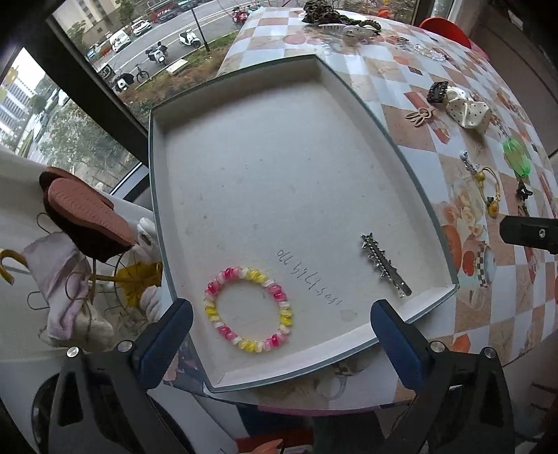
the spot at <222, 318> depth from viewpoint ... 0.163 metres.
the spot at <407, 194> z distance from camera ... 0.164 metres.
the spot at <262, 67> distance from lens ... 0.191 metres.
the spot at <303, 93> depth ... 0.210 metres.
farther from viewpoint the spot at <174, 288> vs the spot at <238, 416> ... The spot at <238, 416>.
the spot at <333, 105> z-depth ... 0.204 metres.
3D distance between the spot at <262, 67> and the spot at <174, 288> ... 0.248 metres.
